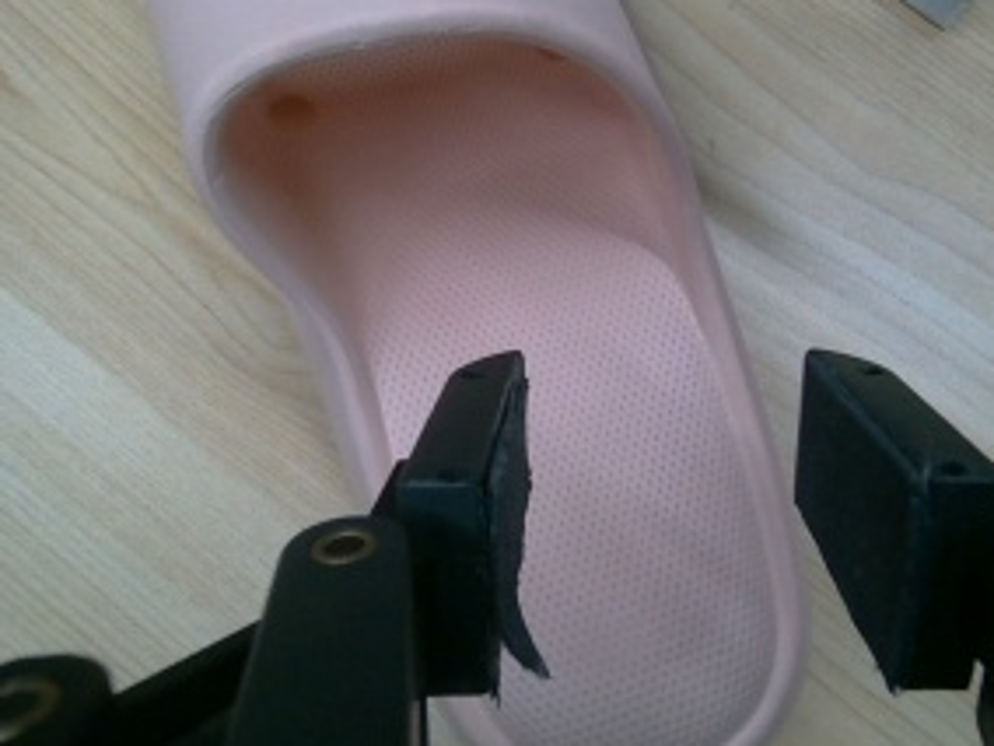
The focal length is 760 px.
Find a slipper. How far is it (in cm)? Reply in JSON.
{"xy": [435, 148], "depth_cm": 17.8}
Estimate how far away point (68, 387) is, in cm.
18.5
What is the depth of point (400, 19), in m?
0.114
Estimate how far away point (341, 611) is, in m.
0.061
